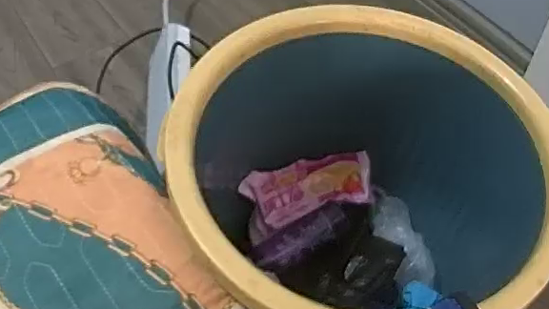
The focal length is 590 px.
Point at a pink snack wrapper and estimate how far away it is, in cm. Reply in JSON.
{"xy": [288, 195], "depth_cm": 50.7}
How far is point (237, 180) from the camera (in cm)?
48.1
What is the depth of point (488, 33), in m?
0.715
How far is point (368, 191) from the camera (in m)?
0.506
